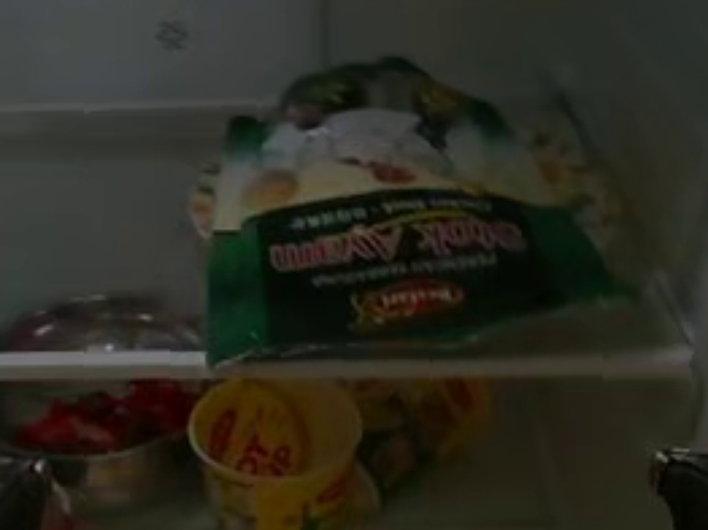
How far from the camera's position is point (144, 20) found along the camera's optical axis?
608 mm

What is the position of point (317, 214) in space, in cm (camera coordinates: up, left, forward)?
(2.1, 1.6, 43.9)

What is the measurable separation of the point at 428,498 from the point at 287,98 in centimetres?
25.6

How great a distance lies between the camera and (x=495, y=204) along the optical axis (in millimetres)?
446

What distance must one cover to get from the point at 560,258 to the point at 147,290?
343mm

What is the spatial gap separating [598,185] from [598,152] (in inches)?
1.71

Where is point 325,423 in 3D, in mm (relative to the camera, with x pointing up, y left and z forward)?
(-82, 16, 569)

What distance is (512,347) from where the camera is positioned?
400 millimetres

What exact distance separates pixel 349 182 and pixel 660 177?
0.124m

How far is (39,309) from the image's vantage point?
68.7 centimetres

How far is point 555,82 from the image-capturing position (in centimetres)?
60.4

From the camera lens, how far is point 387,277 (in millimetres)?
418

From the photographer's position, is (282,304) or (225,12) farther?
(225,12)

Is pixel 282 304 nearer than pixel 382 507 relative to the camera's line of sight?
Yes

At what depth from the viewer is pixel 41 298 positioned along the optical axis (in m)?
0.694

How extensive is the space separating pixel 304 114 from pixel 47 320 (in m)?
0.278

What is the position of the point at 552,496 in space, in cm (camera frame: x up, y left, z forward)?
(-12.9, -11.0, 61.6)

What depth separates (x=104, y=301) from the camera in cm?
68.6

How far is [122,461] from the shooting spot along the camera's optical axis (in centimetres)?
58.3
